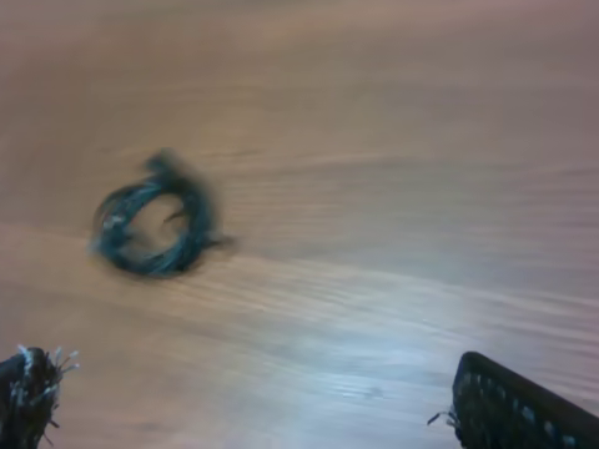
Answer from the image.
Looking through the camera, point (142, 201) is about 44.2 cm away.
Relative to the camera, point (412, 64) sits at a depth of 45.5 cm.
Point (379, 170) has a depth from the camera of 40.5 cm.
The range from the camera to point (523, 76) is 42.2 cm.
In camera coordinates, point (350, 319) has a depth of 34.8 cm.
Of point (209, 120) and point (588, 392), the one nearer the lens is point (588, 392).
